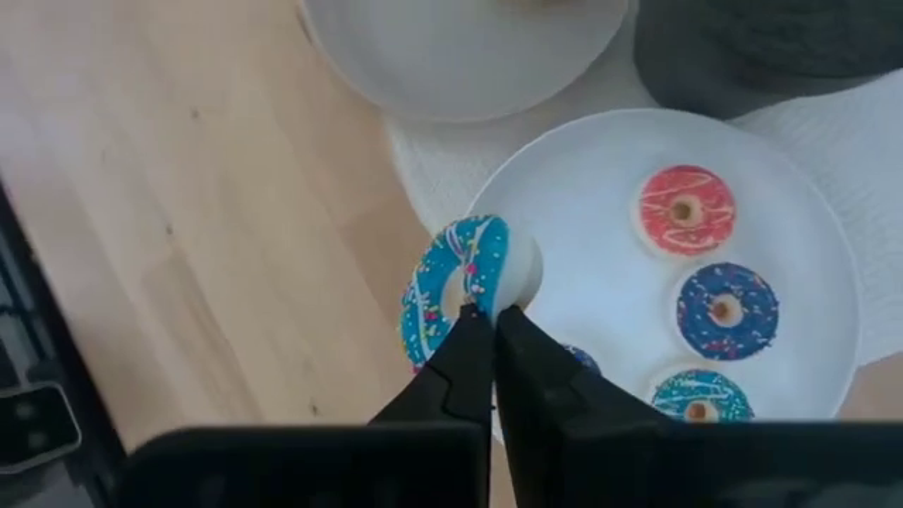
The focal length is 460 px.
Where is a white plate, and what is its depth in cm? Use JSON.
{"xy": [453, 61], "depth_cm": 26.6}
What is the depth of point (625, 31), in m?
0.255
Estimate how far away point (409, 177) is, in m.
0.268
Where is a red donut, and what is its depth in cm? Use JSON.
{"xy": [687, 206], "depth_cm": 22.8}
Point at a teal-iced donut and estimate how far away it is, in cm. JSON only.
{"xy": [477, 247], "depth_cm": 11.2}
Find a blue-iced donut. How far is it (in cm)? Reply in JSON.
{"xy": [725, 298], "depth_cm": 22.2}
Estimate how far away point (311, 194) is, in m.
0.277
